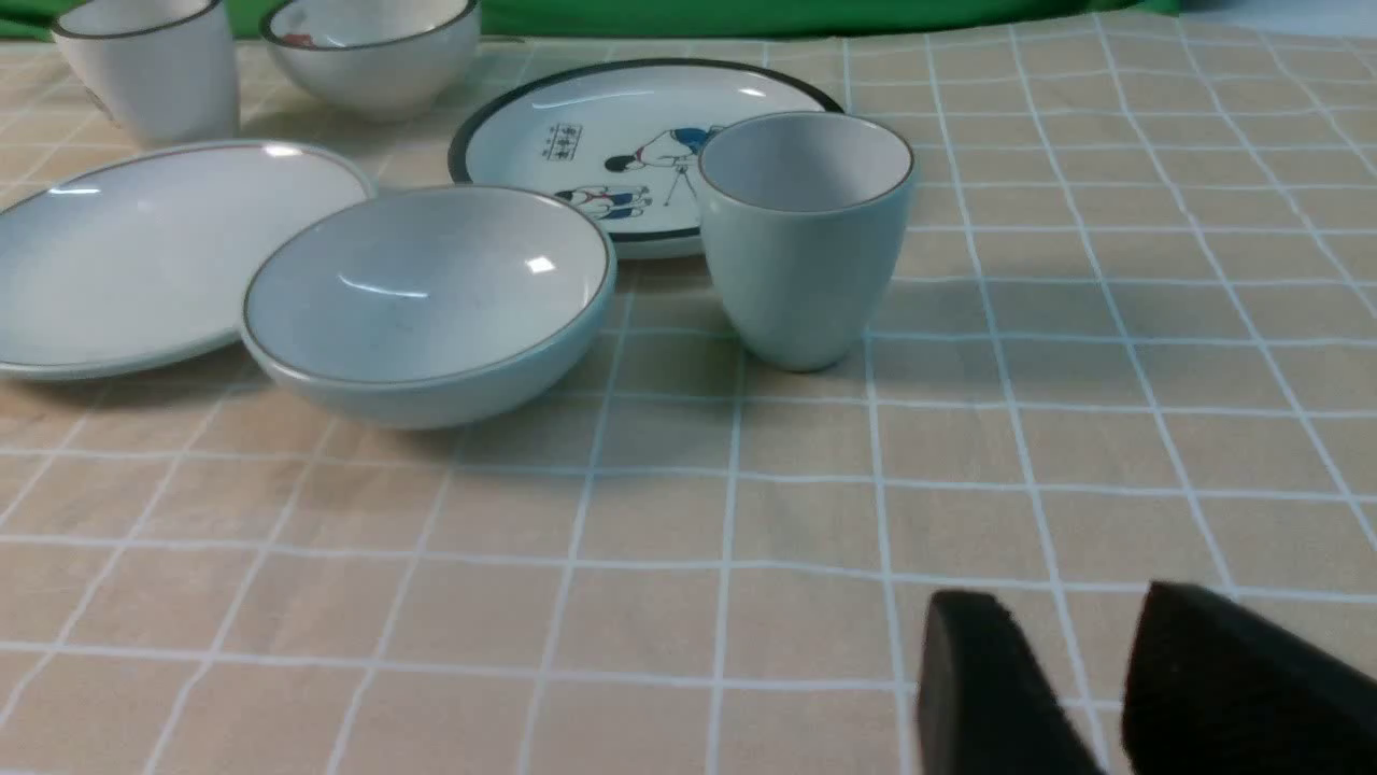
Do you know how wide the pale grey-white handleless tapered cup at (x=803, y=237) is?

Just about 6.7 cm.

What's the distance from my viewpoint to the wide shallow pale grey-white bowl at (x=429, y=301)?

39.6 cm, roughly.

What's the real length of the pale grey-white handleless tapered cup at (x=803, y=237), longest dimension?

Looks like 9.6 cm.

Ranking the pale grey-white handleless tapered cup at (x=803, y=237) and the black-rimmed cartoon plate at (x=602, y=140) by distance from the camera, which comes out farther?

The black-rimmed cartoon plate is the farther one.

